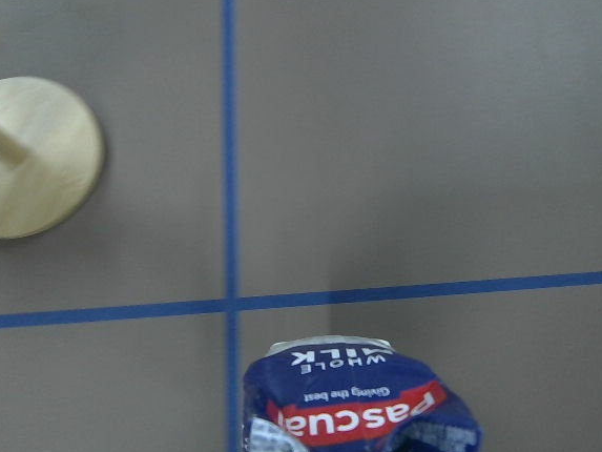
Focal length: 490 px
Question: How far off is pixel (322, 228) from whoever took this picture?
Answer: ~15.5 in

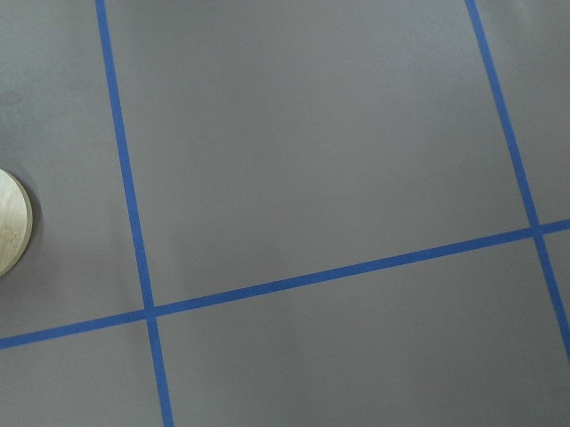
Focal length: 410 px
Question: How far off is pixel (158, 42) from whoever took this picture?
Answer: ~17.7 in

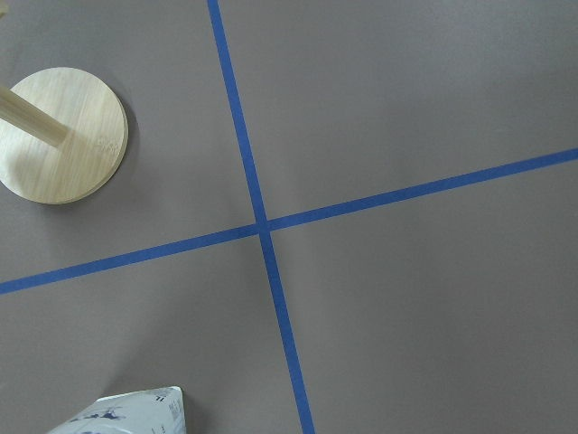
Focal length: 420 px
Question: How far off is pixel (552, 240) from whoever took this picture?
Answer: ~14.3 in

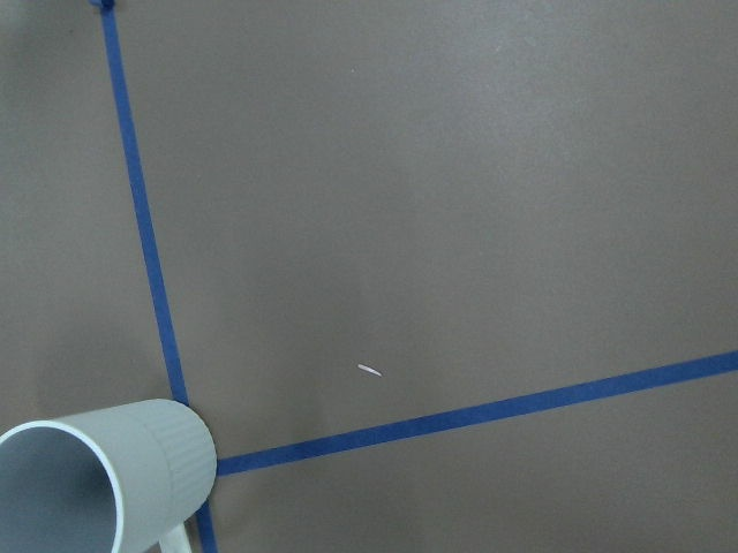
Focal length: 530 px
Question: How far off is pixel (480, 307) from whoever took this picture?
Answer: ~12.0 in

